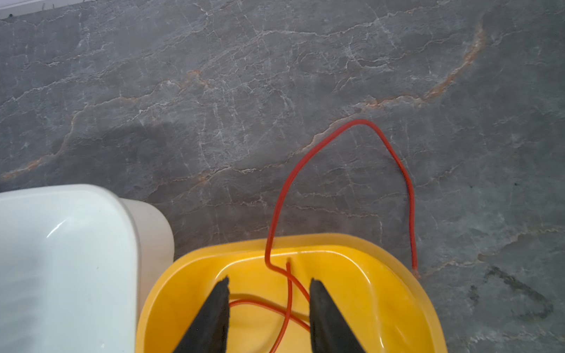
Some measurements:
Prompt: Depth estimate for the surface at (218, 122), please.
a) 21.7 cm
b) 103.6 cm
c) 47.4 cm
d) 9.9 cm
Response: a

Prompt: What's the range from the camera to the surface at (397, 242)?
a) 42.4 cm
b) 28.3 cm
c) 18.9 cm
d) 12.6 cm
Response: c

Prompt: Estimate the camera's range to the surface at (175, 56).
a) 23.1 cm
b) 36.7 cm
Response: a

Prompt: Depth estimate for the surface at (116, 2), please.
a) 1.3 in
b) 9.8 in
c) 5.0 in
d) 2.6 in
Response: b

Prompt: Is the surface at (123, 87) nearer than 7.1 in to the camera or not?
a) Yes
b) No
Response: b

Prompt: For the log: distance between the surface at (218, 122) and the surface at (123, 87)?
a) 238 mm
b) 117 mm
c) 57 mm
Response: b

